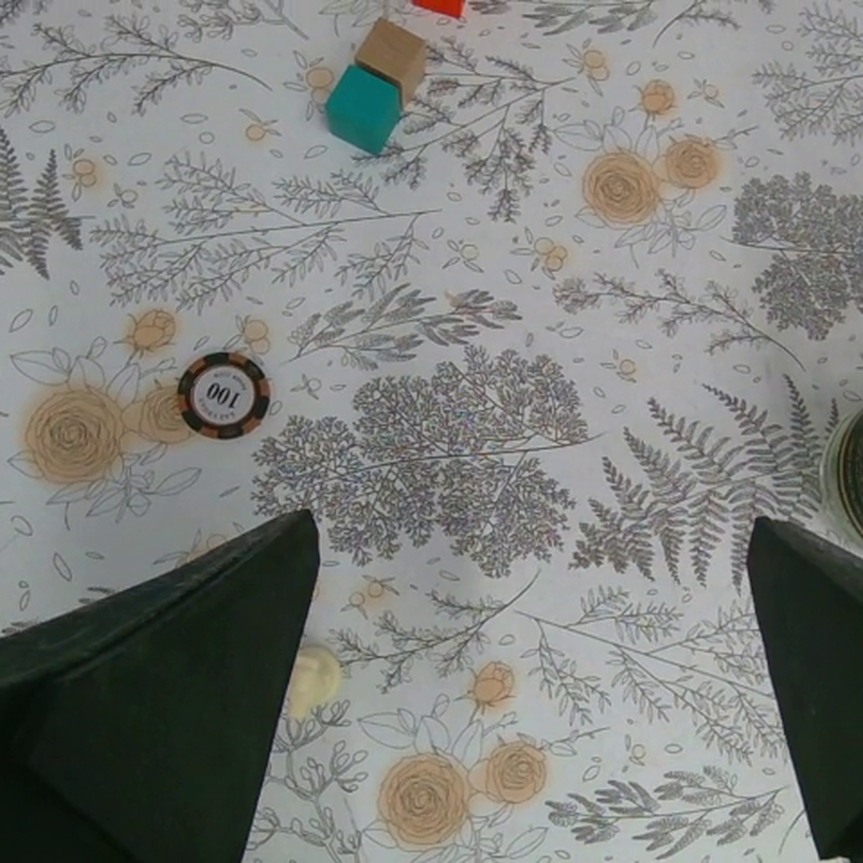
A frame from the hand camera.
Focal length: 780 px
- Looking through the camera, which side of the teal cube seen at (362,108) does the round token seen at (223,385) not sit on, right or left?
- right
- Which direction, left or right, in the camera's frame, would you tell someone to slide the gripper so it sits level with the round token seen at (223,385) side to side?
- left
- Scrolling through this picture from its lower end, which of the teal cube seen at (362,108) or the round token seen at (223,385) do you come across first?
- the round token
